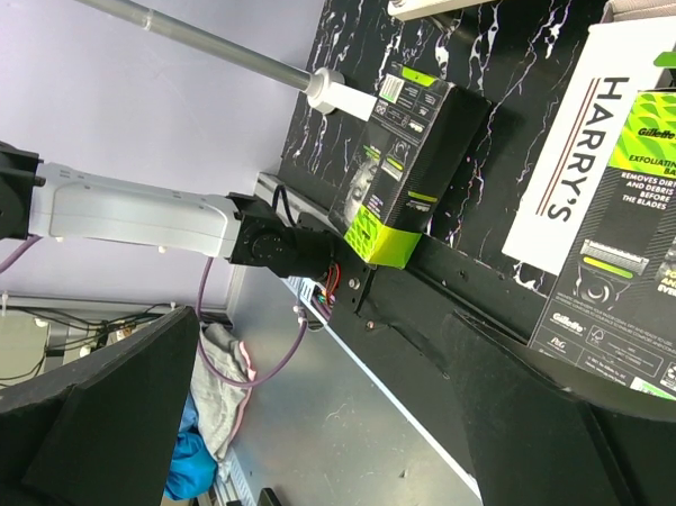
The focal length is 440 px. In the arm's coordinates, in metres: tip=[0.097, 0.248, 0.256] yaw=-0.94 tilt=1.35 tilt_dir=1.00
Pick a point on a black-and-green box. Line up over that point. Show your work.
Black-and-green box: pixel (424, 122)
Spot straight below the gripper: (607, 344)
Error right in the picture ≈ -0.114 m
Error up in the picture ≈ 0.205 m
Picture right, in the arm's axes = (cos(yaw), sin(yaw)) = (cos(-0.94), sin(-0.94)) = (0.590, -0.808)
Picture up, in the arm's axes = (-sin(yaw), cos(yaw)) = (0.808, 0.590)
Move = error right × picture right + error up × picture up = -0.114 × (0.590, -0.808) + 0.205 × (0.808, 0.590) = (0.098, 0.213) m
Target = tip + move = (0.097, 0.248) + (0.098, 0.213) = (0.195, 0.461) m
Length of the move = √(0.098² + 0.213²) = 0.234 m
Already lined up (within 0.02 m)? 0.234 ≥ 0.02, so no
